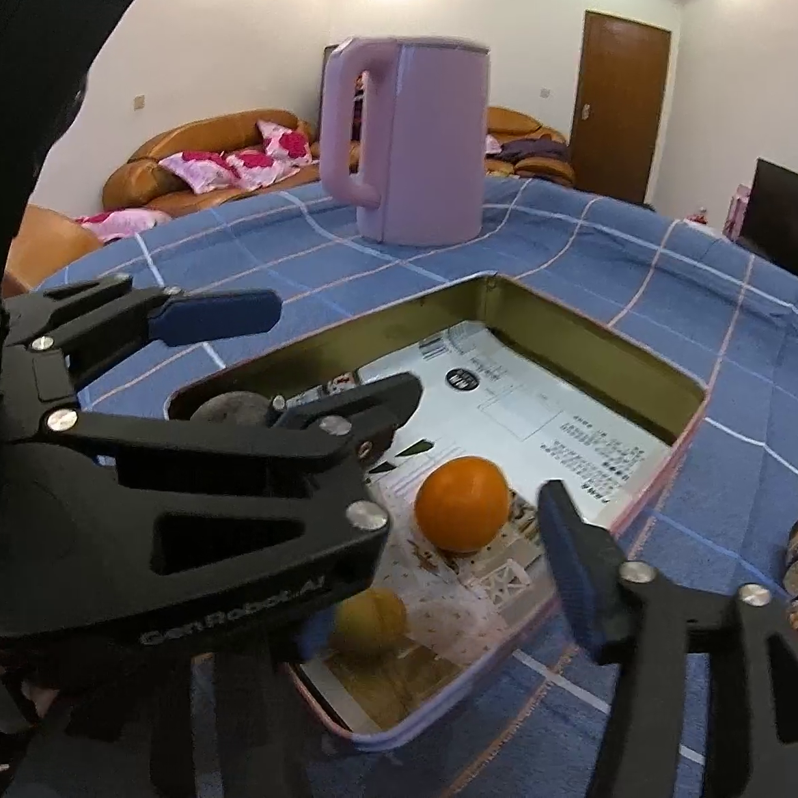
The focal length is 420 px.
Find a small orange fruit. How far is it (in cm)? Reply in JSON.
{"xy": [462, 503], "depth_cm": 14.0}
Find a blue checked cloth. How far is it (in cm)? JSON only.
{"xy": [774, 441], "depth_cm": 20.9}
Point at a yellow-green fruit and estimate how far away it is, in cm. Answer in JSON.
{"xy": [372, 620], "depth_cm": 11.0}
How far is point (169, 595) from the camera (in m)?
0.041
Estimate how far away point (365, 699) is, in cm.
10.3
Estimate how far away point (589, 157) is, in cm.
362.1
